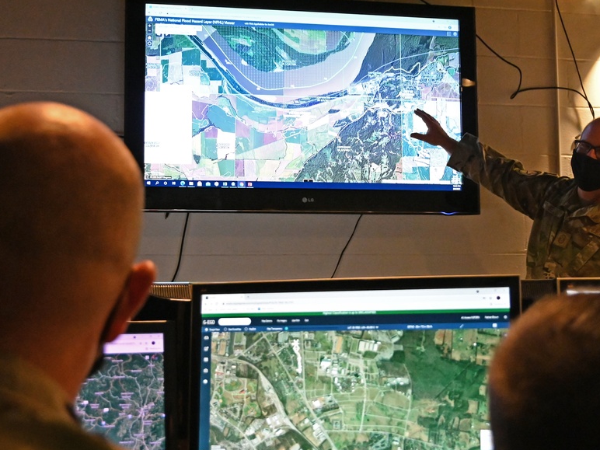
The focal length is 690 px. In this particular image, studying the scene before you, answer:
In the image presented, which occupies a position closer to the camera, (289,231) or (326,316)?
(326,316)

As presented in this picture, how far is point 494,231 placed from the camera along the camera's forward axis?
10.4 ft

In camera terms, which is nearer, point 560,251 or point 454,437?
point 454,437

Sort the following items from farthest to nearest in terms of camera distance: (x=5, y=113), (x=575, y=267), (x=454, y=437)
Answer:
(x=575, y=267) → (x=454, y=437) → (x=5, y=113)

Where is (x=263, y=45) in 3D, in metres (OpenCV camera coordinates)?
(-0.15, -0.75, 2.89)

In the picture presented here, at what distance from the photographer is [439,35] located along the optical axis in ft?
9.80

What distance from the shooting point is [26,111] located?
0.68m

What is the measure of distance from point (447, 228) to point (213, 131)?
3.79 ft

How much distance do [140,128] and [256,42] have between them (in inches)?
23.6

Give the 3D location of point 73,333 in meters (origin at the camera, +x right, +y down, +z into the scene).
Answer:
(-0.20, 0.10, 0.63)

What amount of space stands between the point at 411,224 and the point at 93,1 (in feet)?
5.62

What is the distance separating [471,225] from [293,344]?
2.24m

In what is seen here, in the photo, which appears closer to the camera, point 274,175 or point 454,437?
point 454,437

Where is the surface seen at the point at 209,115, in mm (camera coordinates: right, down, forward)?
(-372, -451, 2852)

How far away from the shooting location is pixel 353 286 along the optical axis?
1078 millimetres

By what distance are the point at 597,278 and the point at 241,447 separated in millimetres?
647

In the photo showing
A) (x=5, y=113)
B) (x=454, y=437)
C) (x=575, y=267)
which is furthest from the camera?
(x=575, y=267)

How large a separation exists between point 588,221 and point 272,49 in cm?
148

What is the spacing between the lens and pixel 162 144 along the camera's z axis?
111 inches

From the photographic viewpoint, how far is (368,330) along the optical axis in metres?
1.07

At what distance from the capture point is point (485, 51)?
3221 mm

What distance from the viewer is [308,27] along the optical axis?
2927 mm

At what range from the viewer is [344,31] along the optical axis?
295 cm
